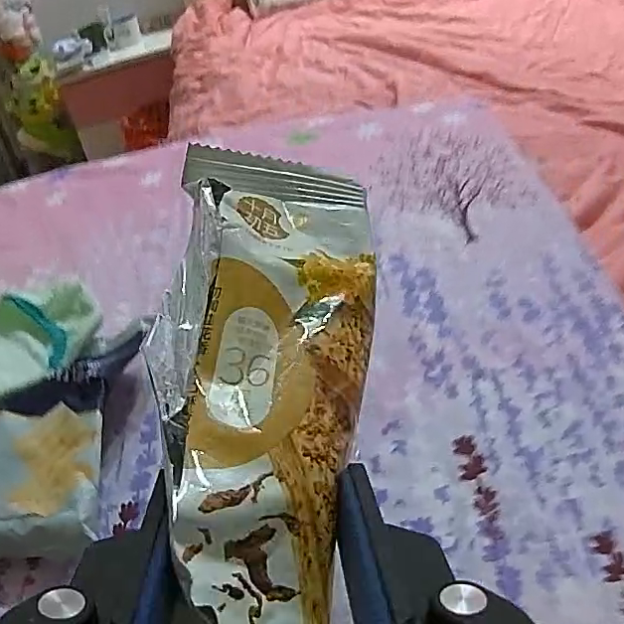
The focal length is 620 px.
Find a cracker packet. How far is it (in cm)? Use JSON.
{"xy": [256, 354], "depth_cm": 12.0}
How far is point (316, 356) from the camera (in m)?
0.120
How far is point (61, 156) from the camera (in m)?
2.118
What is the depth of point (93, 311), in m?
0.257
